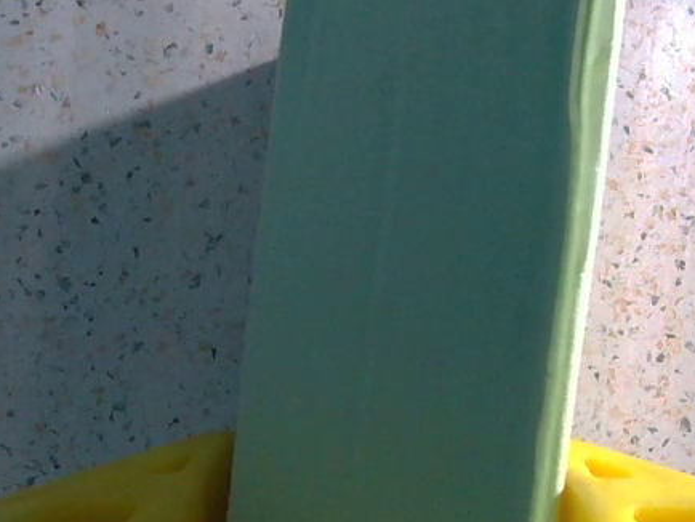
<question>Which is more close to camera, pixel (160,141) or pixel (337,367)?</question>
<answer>pixel (337,367)</answer>
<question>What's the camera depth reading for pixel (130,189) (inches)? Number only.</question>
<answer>6.7</answer>
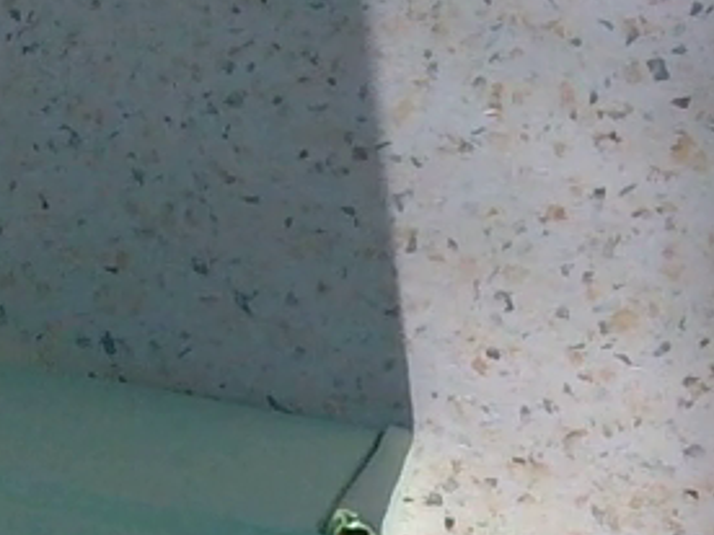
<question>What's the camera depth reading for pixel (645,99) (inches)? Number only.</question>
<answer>7.9</answer>
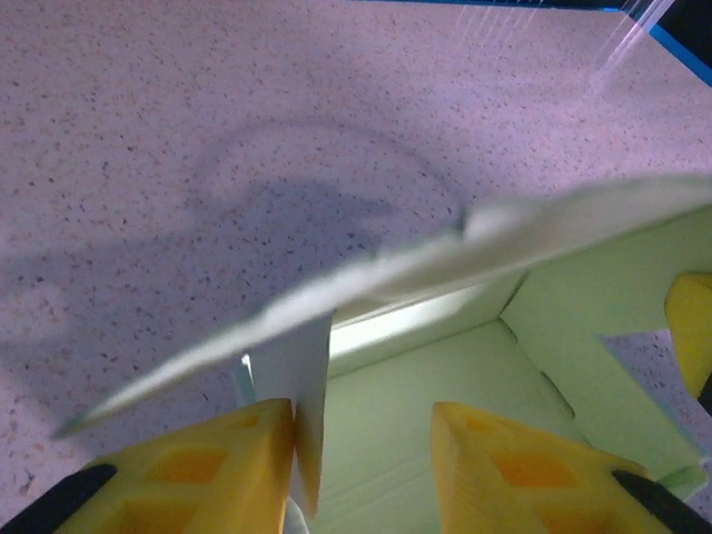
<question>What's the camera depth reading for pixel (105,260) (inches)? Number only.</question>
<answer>8.1</answer>
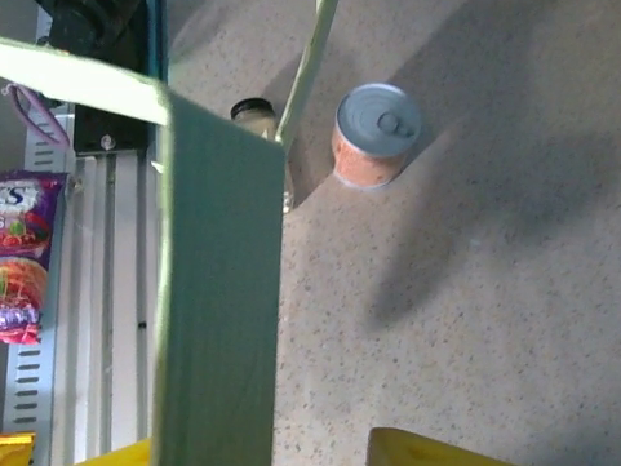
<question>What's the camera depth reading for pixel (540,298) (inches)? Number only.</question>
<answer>18.5</answer>
